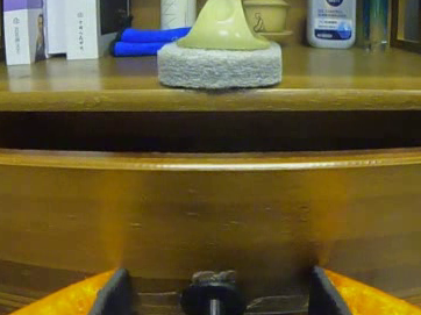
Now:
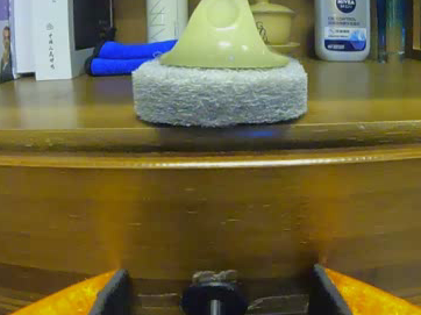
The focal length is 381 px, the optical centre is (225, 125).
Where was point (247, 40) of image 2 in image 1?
[239, 30]
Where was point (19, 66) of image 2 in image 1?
[51, 48]
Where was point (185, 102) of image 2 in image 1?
[195, 71]
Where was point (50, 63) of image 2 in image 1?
[80, 45]
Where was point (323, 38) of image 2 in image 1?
[314, 28]
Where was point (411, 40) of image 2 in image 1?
[395, 31]
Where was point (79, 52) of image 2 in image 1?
[104, 37]
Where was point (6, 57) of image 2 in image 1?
[40, 40]
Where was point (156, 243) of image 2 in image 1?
moved
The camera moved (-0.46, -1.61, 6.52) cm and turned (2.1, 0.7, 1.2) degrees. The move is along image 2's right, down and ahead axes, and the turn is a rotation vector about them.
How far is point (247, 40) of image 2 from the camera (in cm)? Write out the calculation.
Match in image 1: (239, 30)
Lens distortion: too large to triangulate
Depth by eye ~ 14.7 cm
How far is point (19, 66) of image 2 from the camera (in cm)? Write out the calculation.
Match in image 1: (51, 48)
Lens distortion: too large to triangulate
Depth by eye ~ 31.8 cm
